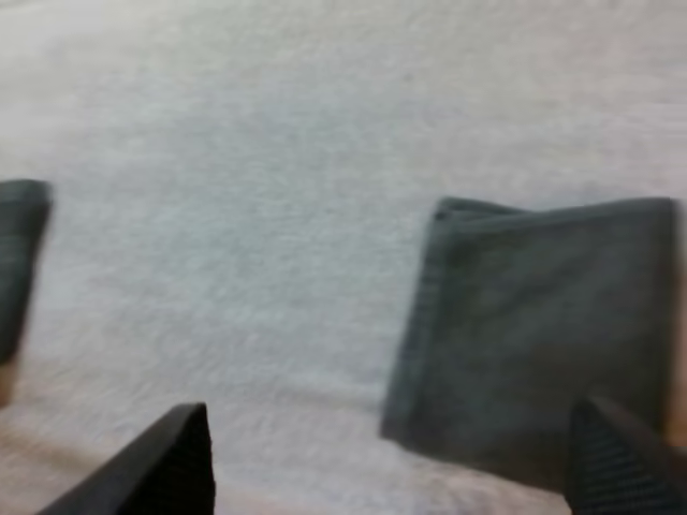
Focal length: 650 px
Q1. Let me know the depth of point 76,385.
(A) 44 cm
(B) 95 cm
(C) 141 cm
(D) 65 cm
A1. A

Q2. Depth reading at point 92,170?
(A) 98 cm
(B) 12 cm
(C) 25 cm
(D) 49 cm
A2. D

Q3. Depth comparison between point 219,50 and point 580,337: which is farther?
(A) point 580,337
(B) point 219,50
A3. B

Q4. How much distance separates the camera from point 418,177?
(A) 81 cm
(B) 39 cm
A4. B

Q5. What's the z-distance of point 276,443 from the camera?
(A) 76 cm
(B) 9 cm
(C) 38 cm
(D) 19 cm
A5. C

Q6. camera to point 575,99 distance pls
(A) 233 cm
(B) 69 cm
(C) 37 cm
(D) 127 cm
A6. C

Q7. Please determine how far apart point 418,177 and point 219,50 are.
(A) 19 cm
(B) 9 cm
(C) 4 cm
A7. A

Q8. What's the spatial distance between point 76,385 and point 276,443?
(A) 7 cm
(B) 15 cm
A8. B

